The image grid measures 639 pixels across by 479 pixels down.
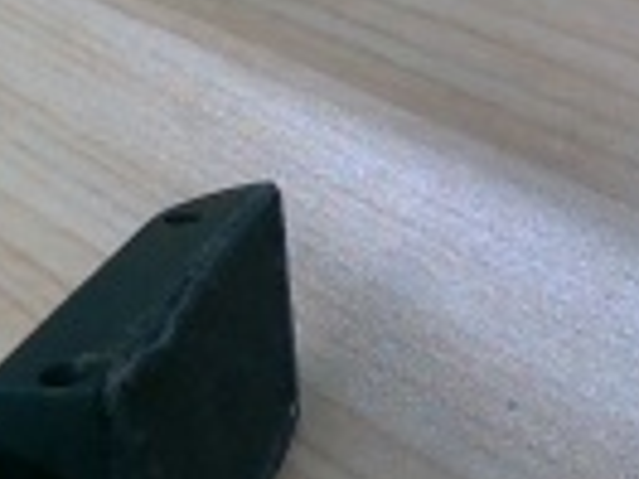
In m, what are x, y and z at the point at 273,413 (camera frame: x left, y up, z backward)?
(0.003, -0.015, -0.094)

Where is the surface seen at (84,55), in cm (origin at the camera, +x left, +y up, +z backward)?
(2.7, 2.2, -13.4)

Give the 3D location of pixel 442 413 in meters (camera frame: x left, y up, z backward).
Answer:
(-0.012, -0.017, -0.104)

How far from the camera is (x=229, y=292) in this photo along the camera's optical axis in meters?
0.08

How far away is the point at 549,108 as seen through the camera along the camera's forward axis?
118 millimetres

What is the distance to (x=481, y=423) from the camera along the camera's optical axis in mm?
103

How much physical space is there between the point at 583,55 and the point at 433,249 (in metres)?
0.03

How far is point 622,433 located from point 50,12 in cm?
8.6

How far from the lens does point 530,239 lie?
0.363ft

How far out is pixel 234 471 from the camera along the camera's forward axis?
3.19 inches

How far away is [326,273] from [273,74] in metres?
0.03

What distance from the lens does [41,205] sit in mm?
125

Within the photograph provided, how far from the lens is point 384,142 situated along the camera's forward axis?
120mm

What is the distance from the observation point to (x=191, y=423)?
7.5 centimetres

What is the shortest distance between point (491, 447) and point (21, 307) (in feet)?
0.17

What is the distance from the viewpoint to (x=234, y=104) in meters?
0.13

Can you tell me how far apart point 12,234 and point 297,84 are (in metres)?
0.04
